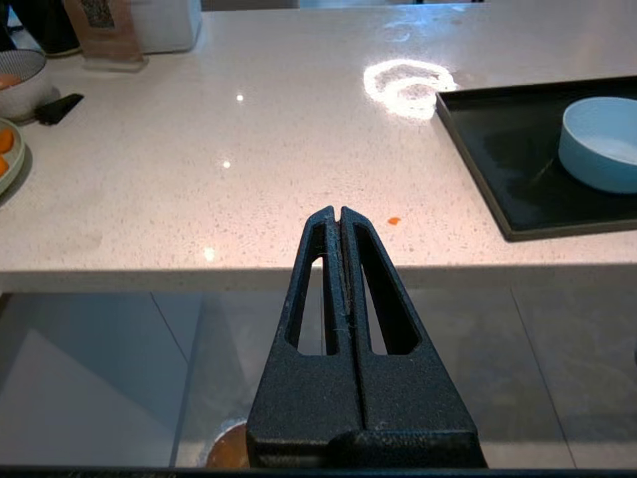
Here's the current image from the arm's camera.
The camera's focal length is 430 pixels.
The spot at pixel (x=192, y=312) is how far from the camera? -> Roughly 1.132 m
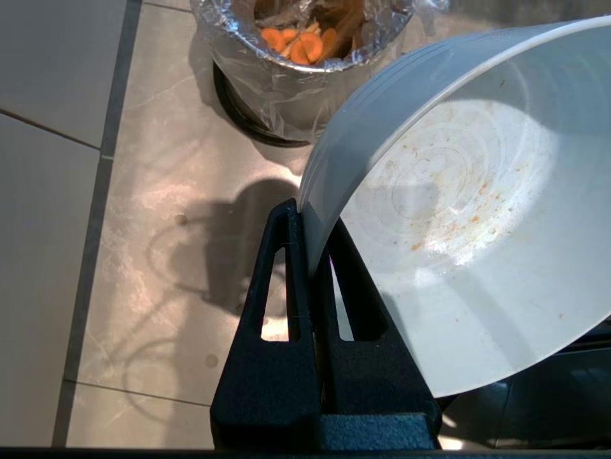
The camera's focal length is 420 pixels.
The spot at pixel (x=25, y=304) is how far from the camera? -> Roughly 0.393 m
